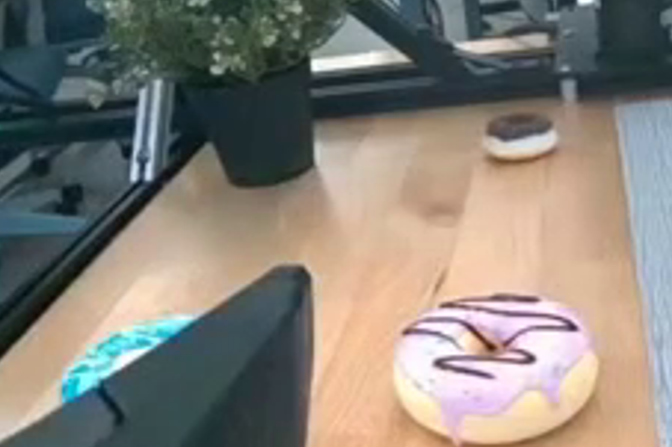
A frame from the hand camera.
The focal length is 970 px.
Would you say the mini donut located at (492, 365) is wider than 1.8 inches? yes
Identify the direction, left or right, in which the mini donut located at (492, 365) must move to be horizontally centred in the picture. left
